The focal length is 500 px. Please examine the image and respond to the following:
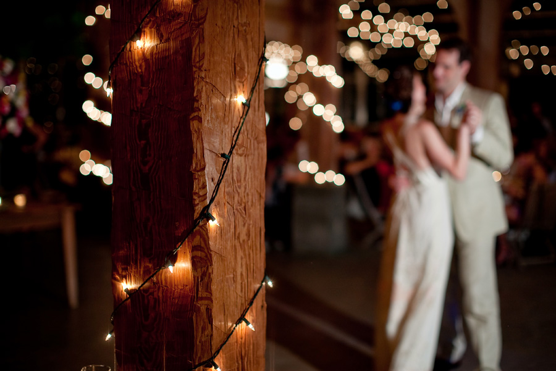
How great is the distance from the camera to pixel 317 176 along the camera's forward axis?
19.8ft

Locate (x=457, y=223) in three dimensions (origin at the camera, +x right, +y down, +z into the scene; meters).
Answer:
(0.96, 0.20, 2.66)

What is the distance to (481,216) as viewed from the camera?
264 cm

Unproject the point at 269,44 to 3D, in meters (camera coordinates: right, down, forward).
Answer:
(-0.18, -2.78, 9.82)

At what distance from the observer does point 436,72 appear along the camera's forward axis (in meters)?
2.71

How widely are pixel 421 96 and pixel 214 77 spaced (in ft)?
4.84

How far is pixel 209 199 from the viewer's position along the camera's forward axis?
61.5 inches

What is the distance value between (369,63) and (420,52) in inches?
63.3

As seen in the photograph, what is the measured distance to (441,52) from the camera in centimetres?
262

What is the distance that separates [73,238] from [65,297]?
59cm

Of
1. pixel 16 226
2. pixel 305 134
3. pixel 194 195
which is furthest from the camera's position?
pixel 305 134

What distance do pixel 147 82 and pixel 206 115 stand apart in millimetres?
305

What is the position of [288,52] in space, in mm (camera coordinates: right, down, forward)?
(199, -2597, 9766)

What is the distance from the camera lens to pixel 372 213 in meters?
6.27

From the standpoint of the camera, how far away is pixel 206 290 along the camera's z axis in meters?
1.58

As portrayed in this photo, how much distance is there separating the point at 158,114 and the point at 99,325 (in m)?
2.48

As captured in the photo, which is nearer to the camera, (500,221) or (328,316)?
(500,221)

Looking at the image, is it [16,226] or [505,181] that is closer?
[16,226]

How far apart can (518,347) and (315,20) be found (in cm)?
419

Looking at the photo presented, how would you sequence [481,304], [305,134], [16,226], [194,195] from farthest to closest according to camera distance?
[305,134], [16,226], [481,304], [194,195]

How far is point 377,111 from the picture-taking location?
14.6 metres

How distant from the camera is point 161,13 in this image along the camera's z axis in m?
1.64

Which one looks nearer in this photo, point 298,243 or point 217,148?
point 217,148
